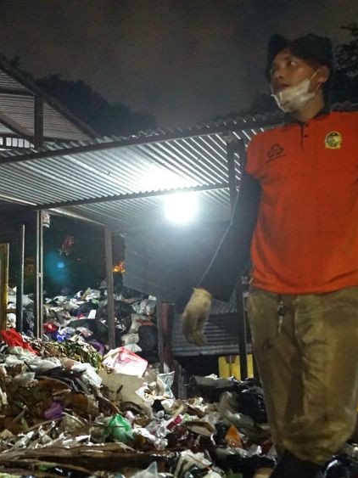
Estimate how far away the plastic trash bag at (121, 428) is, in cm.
434.4
